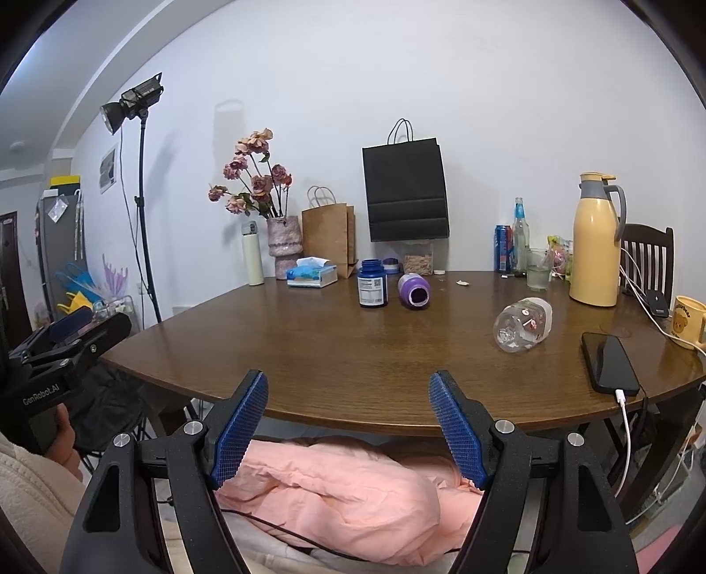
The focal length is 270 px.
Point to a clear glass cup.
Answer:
[538,277]

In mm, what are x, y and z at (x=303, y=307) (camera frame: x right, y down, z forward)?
(-105, 20, 628)

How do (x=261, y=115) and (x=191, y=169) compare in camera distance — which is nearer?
(x=261, y=115)

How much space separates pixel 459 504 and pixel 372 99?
3.755 ft

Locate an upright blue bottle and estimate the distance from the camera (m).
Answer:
(372, 283), 0.575 m

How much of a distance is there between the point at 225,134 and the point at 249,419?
1.356m

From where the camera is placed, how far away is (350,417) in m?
0.250

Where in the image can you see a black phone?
(609, 362)

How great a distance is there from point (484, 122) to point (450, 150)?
184 millimetres

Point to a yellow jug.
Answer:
[596,243]

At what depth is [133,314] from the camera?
4.992 feet

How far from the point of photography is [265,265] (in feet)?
3.654

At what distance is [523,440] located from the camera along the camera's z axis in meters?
0.063

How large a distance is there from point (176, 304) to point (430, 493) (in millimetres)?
1629

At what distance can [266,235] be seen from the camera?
3.504 feet

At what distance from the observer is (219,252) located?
1194 mm

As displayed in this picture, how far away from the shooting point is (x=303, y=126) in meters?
0.918

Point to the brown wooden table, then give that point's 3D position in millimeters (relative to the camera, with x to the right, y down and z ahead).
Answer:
(353, 353), at (8, 78, 386)

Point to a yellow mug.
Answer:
(686, 320)

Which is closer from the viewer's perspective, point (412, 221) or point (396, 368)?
point (396, 368)

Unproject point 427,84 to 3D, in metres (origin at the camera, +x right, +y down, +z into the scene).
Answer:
(0.296, -0.799, 0.745)

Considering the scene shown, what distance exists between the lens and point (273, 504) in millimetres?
257

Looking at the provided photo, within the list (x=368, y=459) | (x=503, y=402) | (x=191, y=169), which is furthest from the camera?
(x=191, y=169)
